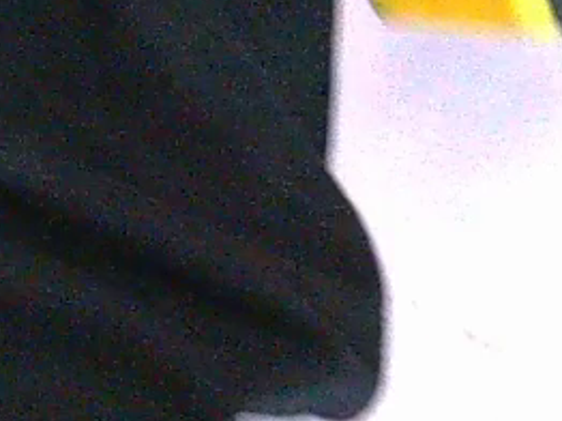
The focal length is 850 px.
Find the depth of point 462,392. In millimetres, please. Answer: 193 millimetres
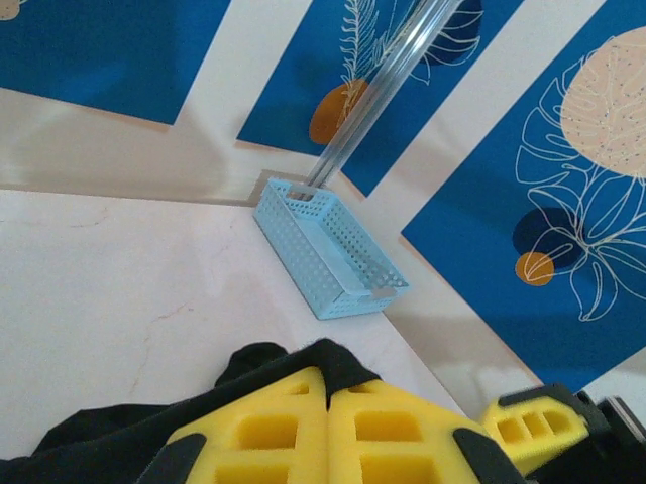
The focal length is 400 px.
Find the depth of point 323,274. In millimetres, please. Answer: 653 millimetres
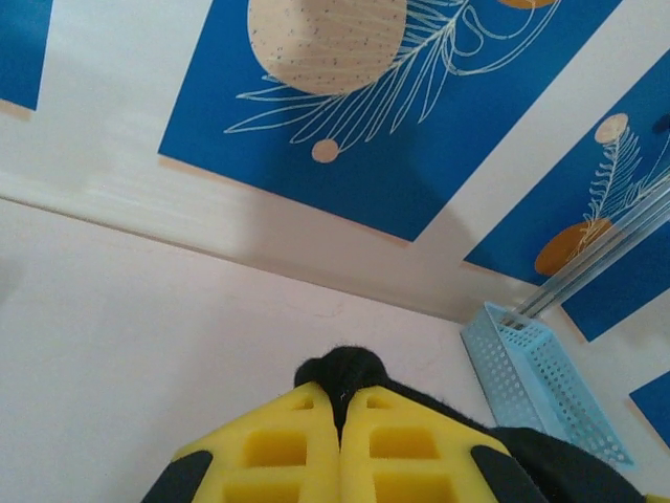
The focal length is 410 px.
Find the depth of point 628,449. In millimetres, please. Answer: 711 millimetres
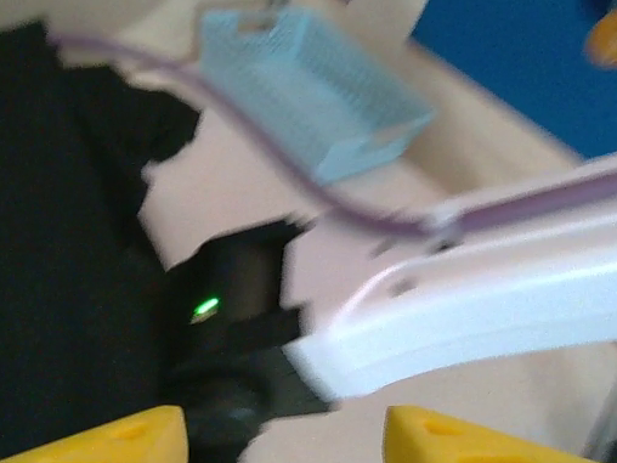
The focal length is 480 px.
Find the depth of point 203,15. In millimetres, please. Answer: 718 millimetres
